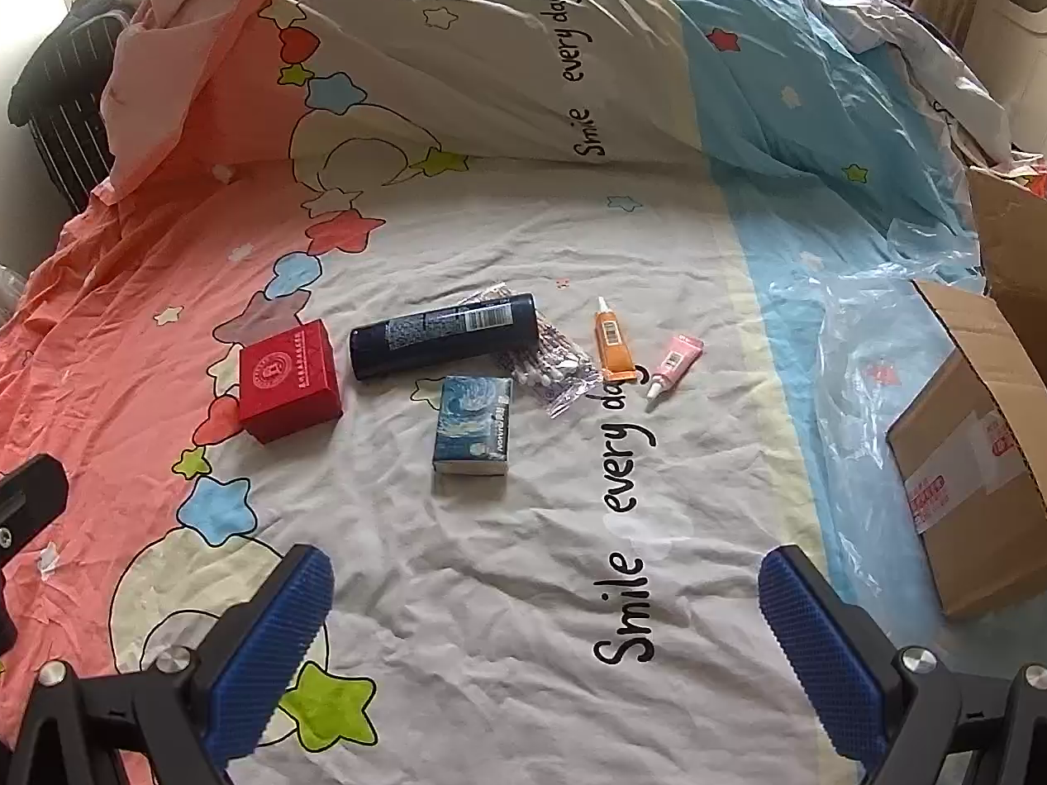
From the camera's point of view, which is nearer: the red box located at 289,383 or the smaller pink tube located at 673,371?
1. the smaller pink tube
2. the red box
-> 2
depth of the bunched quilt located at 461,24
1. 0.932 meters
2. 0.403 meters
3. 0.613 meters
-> 2
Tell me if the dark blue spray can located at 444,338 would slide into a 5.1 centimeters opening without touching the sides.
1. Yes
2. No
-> 1
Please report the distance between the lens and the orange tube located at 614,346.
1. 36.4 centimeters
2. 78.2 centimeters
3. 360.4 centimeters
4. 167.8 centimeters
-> 1
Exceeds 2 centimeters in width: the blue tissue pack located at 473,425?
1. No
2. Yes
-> 2
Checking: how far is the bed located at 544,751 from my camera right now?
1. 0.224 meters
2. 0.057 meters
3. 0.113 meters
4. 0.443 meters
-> 1
